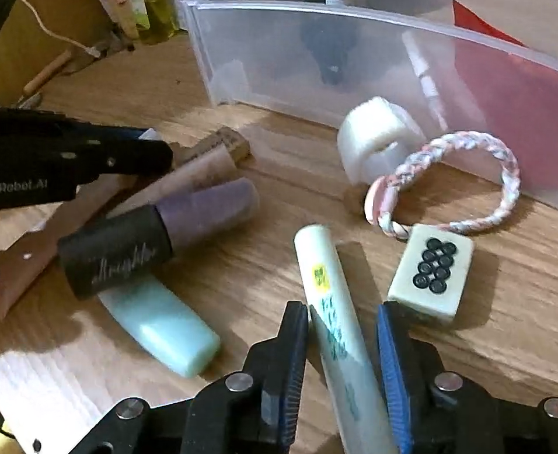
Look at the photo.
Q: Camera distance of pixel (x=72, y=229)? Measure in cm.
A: It's about 18.2cm away.
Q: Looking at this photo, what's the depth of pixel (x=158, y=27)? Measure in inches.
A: Maybe 13.8in.
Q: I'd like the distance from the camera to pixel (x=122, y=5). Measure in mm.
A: Pixel (x=122, y=5) sits about 341mm away.
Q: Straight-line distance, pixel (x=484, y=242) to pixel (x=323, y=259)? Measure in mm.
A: Somewhere around 73mm.
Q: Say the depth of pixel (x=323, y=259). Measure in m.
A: Around 0.129m.
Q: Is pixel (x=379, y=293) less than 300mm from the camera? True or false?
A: True.
